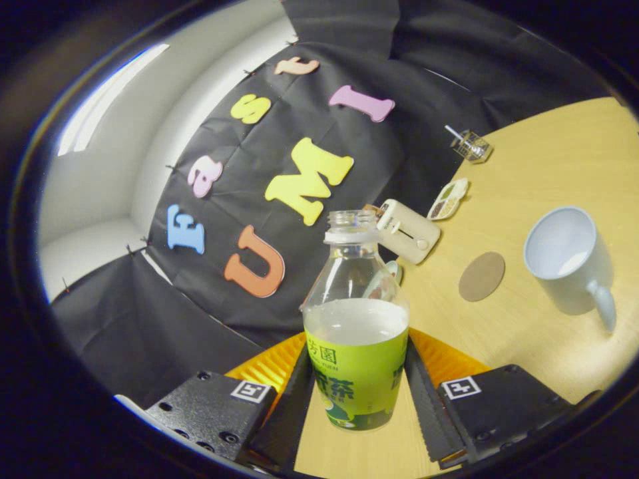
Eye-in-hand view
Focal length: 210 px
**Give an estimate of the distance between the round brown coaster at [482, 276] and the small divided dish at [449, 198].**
32.7cm.

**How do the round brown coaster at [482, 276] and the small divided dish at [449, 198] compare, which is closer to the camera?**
The round brown coaster.

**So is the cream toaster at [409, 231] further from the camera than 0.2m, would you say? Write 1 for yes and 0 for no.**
1

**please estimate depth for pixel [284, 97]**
83.1cm.

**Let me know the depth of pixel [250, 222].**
93.7cm.

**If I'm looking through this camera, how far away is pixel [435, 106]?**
64.6cm.

